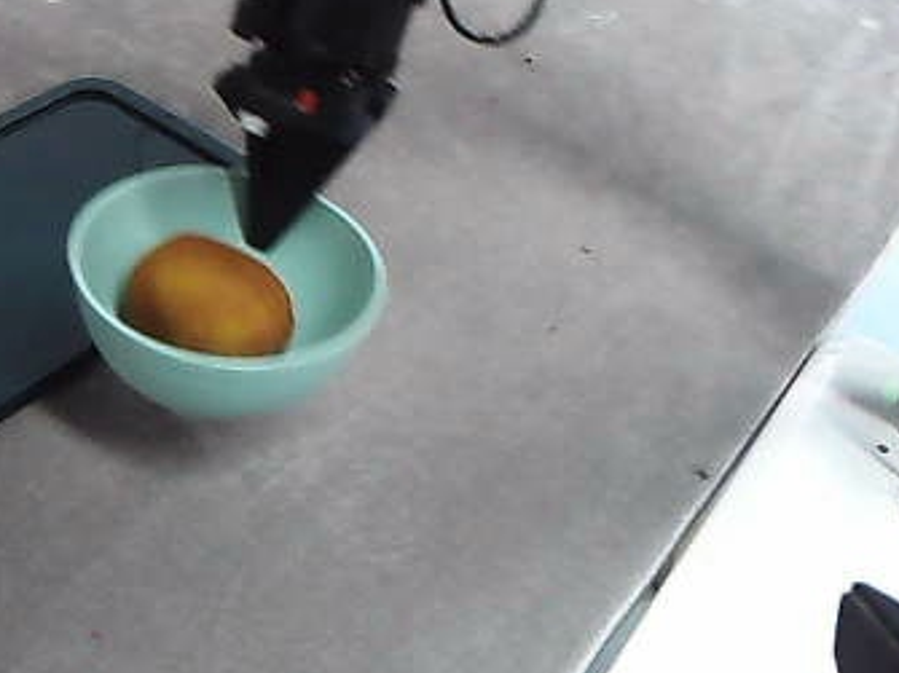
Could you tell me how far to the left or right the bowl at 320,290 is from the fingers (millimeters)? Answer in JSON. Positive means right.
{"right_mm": -32}
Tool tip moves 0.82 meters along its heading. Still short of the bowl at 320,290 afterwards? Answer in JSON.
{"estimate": false}
